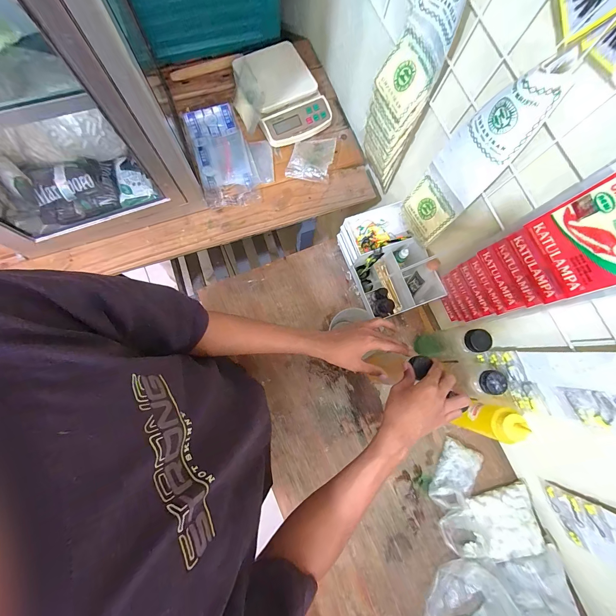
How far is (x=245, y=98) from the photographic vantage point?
0.617m

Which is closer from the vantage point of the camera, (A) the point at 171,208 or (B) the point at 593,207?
(B) the point at 593,207

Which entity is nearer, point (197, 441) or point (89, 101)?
point (197, 441)

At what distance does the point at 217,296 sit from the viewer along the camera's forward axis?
0.643m

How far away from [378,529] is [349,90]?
0.949 m

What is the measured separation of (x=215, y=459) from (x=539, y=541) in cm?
68.1

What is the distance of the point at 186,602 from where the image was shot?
18.9 cm

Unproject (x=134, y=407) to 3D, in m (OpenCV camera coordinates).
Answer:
(-0.138, 0.079, 0.224)

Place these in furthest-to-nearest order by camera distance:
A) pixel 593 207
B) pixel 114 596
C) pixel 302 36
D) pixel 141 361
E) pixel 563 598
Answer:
1. pixel 302 36
2. pixel 563 598
3. pixel 593 207
4. pixel 141 361
5. pixel 114 596

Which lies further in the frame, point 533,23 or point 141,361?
point 533,23

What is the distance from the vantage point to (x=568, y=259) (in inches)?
12.28

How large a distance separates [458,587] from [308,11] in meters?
1.283

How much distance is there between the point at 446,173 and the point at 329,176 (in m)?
0.276

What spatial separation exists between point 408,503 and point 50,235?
0.864 m

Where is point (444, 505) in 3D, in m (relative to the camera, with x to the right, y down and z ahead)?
(0.285, 0.412, 0.586)

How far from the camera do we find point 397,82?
0.437 m

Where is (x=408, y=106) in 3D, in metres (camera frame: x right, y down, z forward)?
(0.155, -0.311, 0.435)

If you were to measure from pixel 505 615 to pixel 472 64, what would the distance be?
906 mm

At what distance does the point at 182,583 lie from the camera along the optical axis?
0.629ft

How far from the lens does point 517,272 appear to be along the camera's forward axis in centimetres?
38.1

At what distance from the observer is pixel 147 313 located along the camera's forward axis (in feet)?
0.945

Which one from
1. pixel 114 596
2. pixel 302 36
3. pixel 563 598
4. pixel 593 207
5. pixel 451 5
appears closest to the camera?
pixel 114 596

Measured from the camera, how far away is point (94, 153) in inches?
19.97
